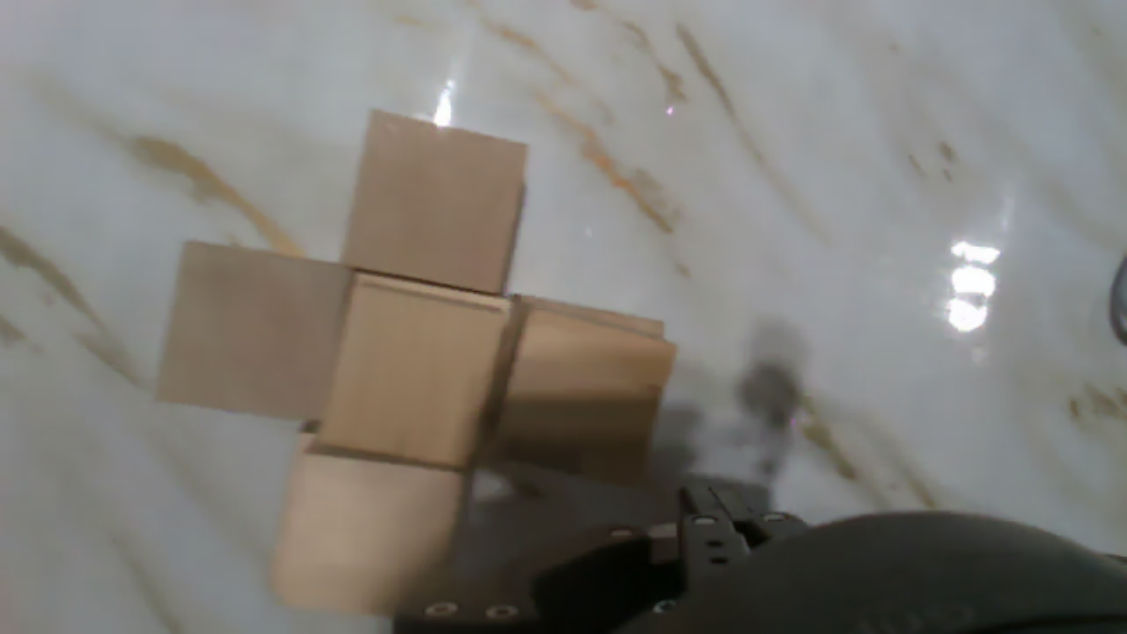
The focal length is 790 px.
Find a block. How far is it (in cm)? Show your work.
Position in the image: (435, 203)
Endpoints: (356, 187), (516, 219)
Apparent size = sqrt((516 - 356)^2 + (219 - 187)^2) = 163 px
Physical size ≈ 5.9 cm
Depth = focal length * physical size / apparent size = 790 * 5.9 / 163 = 28.6 cm
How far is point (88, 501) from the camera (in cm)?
33.7
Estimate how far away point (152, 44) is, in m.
0.332
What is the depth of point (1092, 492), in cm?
40.1
